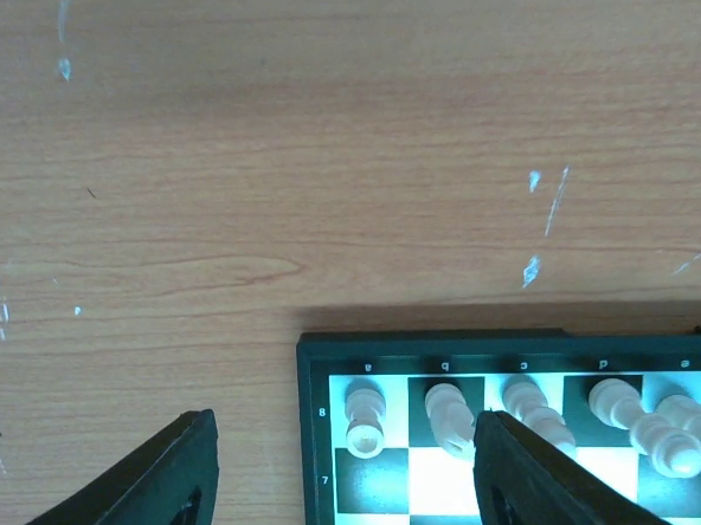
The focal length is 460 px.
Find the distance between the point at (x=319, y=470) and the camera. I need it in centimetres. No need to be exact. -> 20 centimetres
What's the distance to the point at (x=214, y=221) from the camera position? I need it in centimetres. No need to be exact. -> 20 centimetres
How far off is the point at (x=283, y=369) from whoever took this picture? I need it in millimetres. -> 211 millimetres
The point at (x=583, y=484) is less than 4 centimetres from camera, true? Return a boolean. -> false
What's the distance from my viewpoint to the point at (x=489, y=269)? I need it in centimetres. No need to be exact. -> 20 centimetres
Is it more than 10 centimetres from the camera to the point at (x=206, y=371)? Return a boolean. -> true
